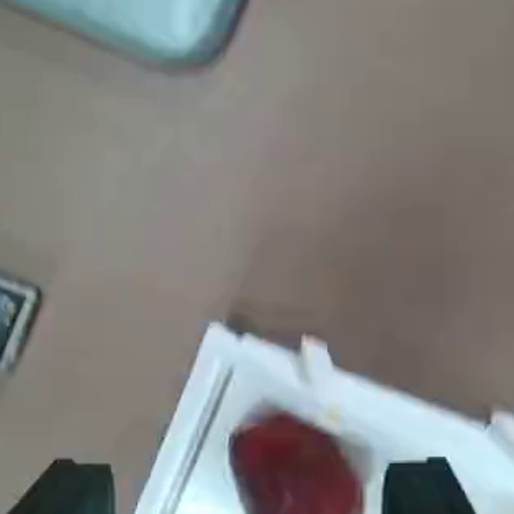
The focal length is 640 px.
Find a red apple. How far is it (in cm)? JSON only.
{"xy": [298, 483], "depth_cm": 33.6}
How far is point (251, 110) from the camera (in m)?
0.370
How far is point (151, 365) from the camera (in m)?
0.391
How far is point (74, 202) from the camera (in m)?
0.372
